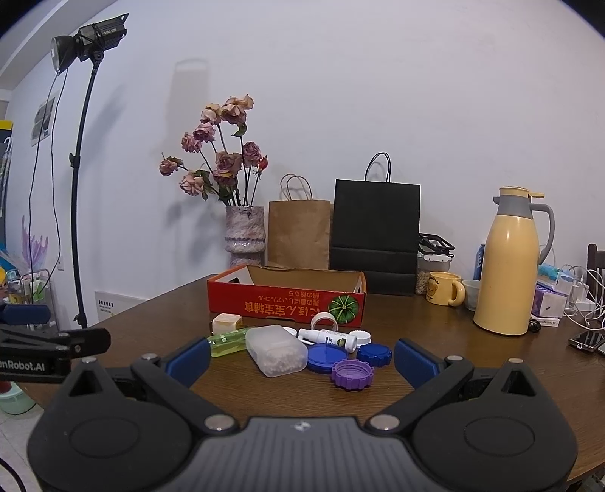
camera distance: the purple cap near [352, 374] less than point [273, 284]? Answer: Yes.
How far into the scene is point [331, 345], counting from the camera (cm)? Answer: It's roughly 41.9cm from the lens.
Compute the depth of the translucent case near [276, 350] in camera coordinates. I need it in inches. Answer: 13.9in from the camera.
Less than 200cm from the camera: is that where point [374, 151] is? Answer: Yes.
